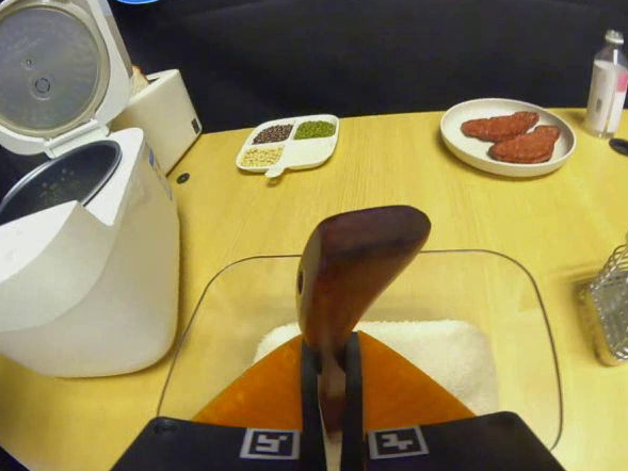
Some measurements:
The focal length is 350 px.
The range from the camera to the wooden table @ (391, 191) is 41.5 centimeters.
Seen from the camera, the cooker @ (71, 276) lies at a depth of 17.8 centimeters.
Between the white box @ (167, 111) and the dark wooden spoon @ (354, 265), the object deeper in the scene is the white box.
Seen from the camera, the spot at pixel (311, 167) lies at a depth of 48.8 centimeters.
